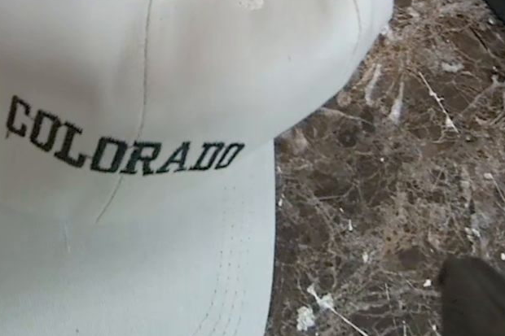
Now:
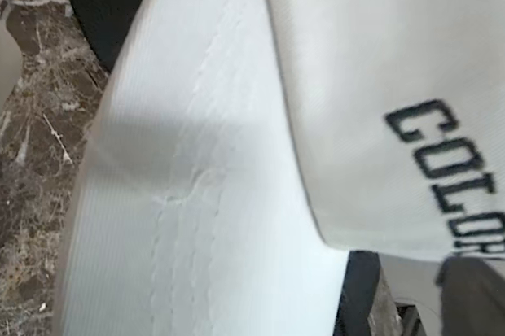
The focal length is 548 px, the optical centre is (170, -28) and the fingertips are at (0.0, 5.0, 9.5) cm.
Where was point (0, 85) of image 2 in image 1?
[368, 14]
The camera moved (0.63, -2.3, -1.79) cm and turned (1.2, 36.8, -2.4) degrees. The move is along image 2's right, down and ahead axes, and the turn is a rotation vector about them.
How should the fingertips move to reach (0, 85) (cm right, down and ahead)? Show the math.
Same point in image 1: (368, 14)
Lens distortion: small, but non-square pixels can throw off triangulation
Depth by eye ≈ 21.4 cm
Right of the camera ≈ -6.6 cm
Down from the camera ≈ 4.2 cm
From the fingertips = (right, down, depth) − fingertips = (-6.6, 4.2, 21.4) − (0.0, 5.0, 9.5) = (-6.6, -0.8, 11.9) cm
Between the fingers? no
